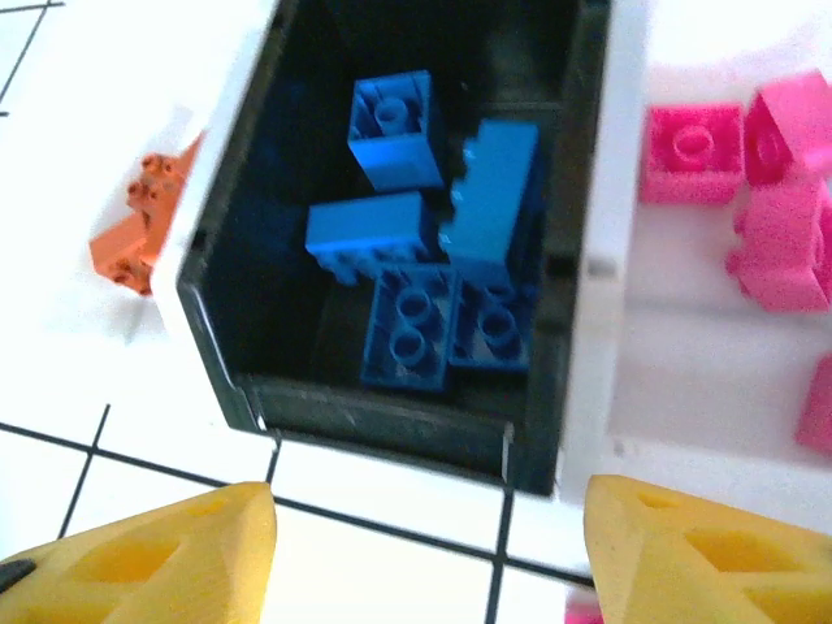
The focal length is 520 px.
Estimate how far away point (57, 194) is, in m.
0.317
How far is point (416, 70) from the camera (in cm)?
22.6
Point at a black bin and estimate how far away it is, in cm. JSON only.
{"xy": [278, 330], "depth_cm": 19.9}
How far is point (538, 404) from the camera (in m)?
0.137
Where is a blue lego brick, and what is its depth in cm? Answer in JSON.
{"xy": [397, 135], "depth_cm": 20.5}
